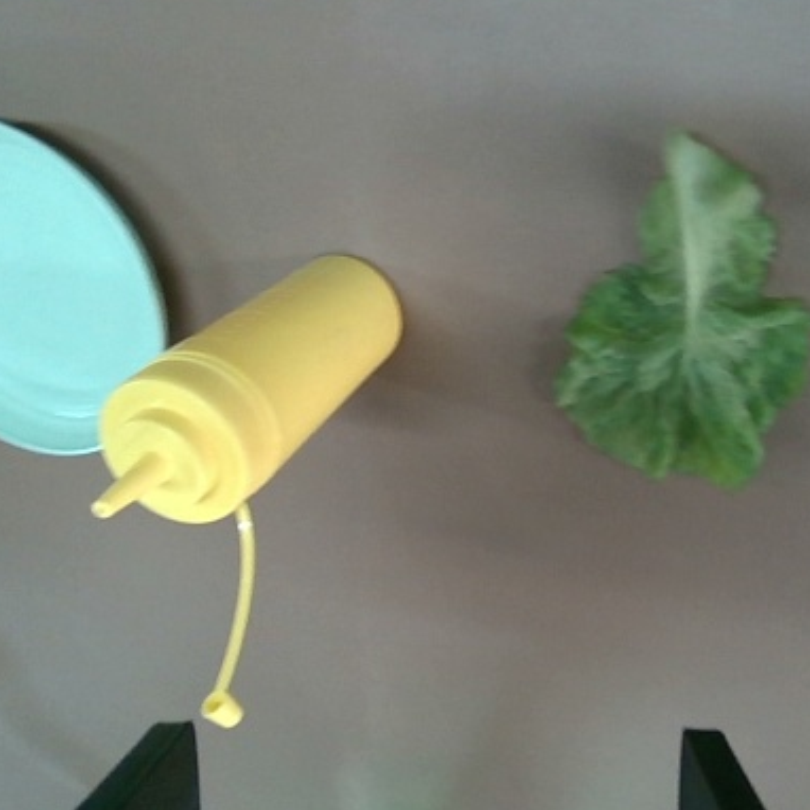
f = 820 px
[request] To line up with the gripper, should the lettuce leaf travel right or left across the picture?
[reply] Left
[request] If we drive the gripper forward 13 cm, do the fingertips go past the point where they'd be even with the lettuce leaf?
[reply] No
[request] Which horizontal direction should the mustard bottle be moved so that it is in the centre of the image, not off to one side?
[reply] Right
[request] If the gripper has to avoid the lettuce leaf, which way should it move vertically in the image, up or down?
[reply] Down
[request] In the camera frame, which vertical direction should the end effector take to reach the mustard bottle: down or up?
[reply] Up
